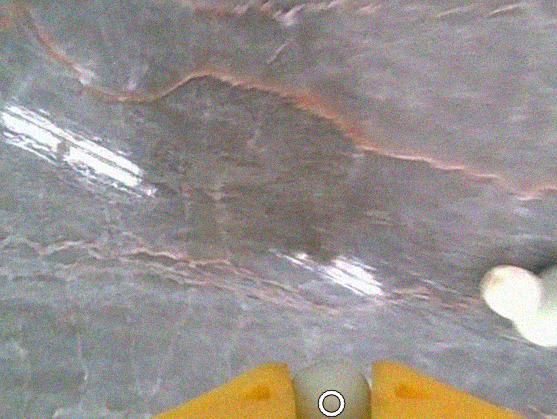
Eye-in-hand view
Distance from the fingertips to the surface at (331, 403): 0.01m.
